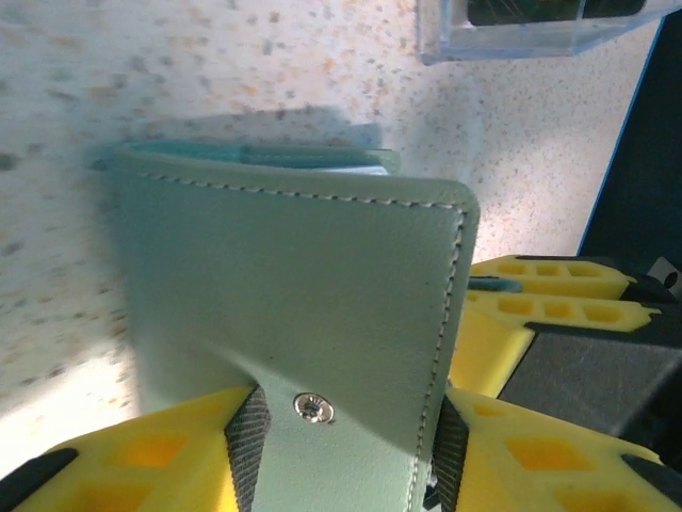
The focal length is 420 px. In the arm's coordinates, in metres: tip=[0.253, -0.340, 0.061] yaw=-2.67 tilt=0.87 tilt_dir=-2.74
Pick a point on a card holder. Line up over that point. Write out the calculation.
Card holder: at (299, 321)
Spot straight below the gripper: (346, 407)
Offset right in the image ≈ -0.006 m
Offset up in the image ≈ 0.024 m
Image right, in the arm's axes = (cos(yaw), sin(yaw)) = (cos(-2.67), sin(-2.67)) = (-0.891, -0.454)
Image up, in the arm's axes = (-sin(yaw), cos(yaw)) = (0.454, -0.891)
Move = offset right · image right + offset up · image up = -0.006 · (-0.891, -0.454) + 0.024 · (0.454, -0.891) = (0.016, -0.019) m
New position = tip + move = (0.253, -0.340) + (0.016, -0.019) = (0.269, -0.359) m
Distance to move = √(0.016² + (-0.019)²) = 0.025 m
Lined up before moving (within 0.02 m)? 0.025 ≥ 0.02, so no
